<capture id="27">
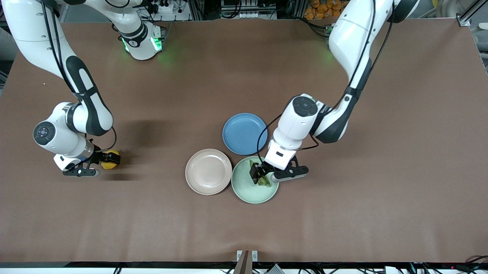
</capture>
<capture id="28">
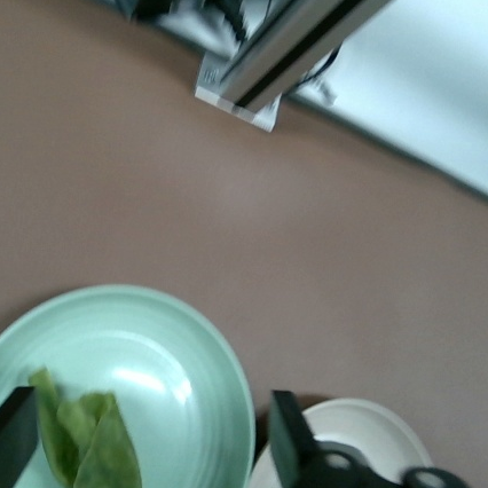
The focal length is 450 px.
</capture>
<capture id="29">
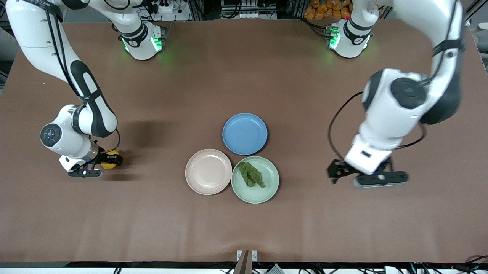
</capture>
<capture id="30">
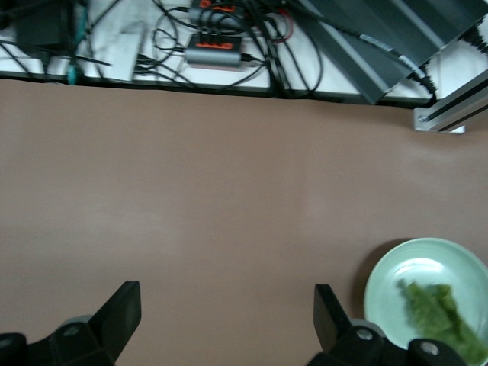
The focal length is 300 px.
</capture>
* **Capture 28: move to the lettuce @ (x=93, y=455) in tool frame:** Left by 3.6 cm, then down by 5.1 cm, then forward by 6.1 cm
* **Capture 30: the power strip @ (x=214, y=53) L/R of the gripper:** Left
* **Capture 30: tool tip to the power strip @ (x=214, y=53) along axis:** 34.2 cm
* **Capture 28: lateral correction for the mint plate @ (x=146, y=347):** Left
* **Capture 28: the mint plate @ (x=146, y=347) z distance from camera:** 28.8 cm
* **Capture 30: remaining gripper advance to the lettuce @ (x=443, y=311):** 24.6 cm
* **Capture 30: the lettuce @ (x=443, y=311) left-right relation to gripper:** Right
